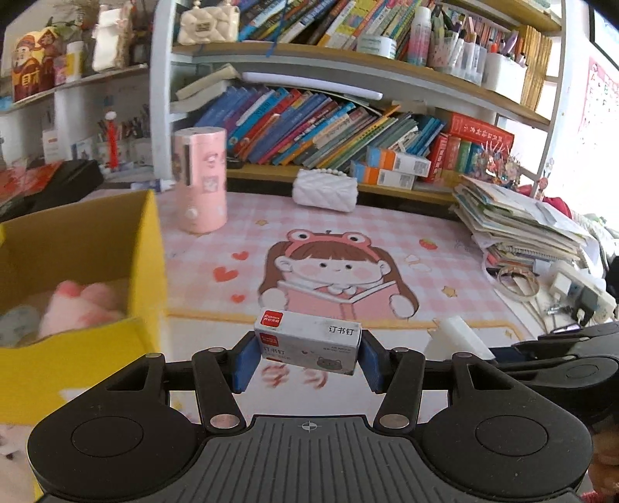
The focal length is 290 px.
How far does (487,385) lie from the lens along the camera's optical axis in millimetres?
75

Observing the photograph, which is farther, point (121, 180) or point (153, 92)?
point (121, 180)

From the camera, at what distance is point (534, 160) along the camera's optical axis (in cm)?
74.9

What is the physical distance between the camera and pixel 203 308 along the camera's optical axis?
1.021 ft

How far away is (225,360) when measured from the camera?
0.322 ft

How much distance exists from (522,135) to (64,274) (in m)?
1.225

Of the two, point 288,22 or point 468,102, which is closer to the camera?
point 288,22

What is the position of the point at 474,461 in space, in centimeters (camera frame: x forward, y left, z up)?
(4.2, -3.3, -3.9)

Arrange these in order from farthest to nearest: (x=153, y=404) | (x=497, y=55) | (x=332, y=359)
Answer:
(x=497, y=55) > (x=332, y=359) > (x=153, y=404)

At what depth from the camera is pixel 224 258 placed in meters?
0.395

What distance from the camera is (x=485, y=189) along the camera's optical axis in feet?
1.542

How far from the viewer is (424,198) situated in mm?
626

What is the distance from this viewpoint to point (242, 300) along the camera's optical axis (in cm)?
33.1

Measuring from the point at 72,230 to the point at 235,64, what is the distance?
0.540 m

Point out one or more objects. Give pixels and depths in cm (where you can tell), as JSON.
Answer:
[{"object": "yellow cardboard box", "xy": [147, 279]}, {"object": "pink plush toy", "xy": [82, 305], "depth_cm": 16.9}, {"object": "pink cylinder", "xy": [200, 180], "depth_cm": 39.2}, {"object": "pink desk mat", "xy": [445, 239], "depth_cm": 53.4}, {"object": "white quilted pouch", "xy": [325, 189], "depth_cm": 52.9}]

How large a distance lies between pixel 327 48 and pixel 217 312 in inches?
20.30

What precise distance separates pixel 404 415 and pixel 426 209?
65.6 cm

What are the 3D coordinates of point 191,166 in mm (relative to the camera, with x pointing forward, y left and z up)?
(372, 172, 146)
